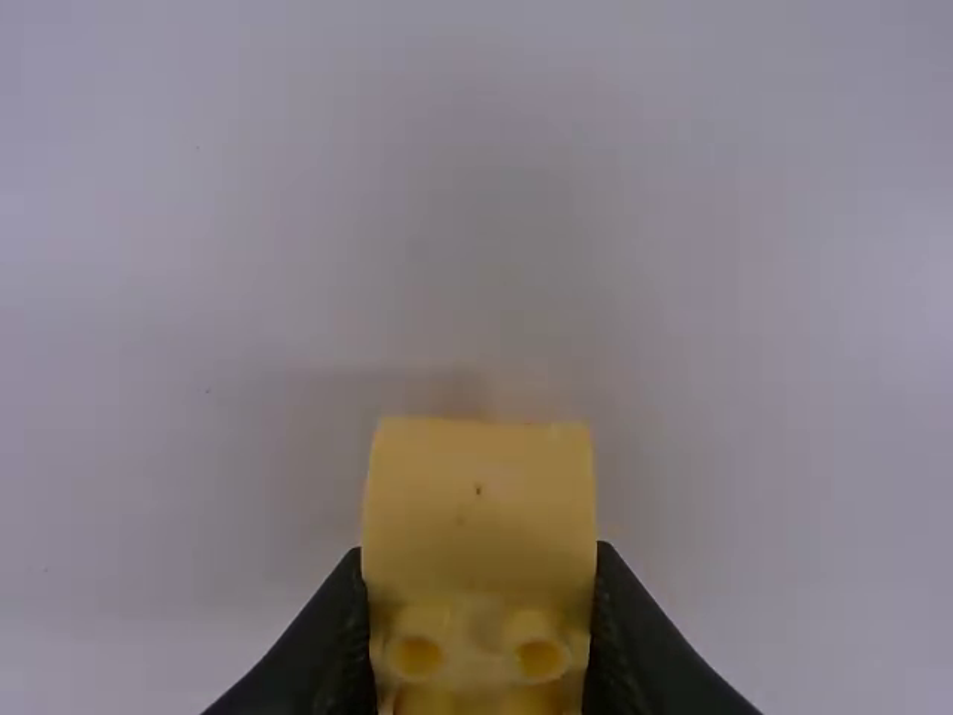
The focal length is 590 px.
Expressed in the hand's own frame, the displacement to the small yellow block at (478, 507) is 0.1 cm left, 2.1 cm up and 0.7 cm back.
